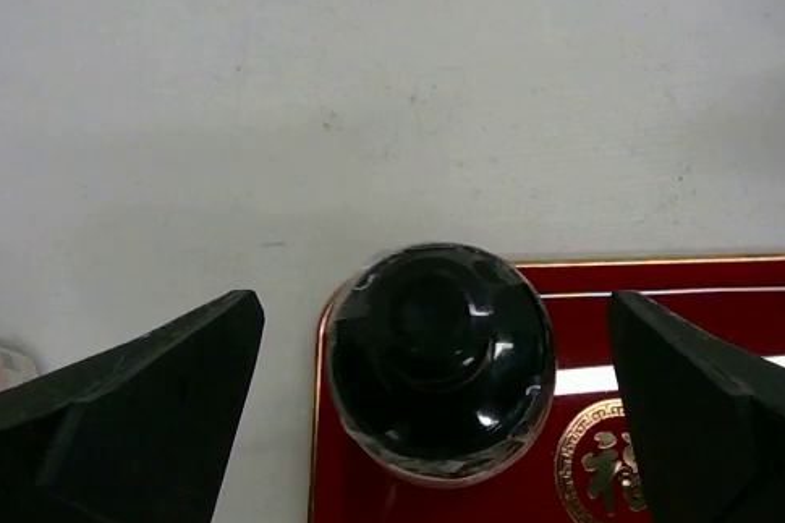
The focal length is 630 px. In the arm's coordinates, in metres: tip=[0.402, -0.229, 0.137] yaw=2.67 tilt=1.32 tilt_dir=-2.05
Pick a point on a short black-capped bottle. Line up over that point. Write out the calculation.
Short black-capped bottle: at (439, 347)
Going straight down, the gripper lands at: (430, 305)
Error right in the picture: about 0.003 m
Error up in the picture: about -0.017 m
Picture right, in the arm's axes = (cos(yaw), sin(yaw)) = (cos(2.67), sin(2.67)) = (-0.891, 0.454)
Picture up, in the arm's axes = (-sin(yaw), cos(yaw)) = (-0.454, -0.891)
Move = error right * picture right + error up * picture up = 0.003 * (-0.891, 0.454) + (-0.017) * (-0.454, -0.891) = (0.005, 0.017) m
Target = tip + move = (0.402, -0.229) + (0.005, 0.017) = (0.407, -0.212) m
Distance to move = sqrt(0.005^2 + 0.017^2) = 0.018 m
Already lined up (within 0.02 m)? 0.018 < 0.02, so yes
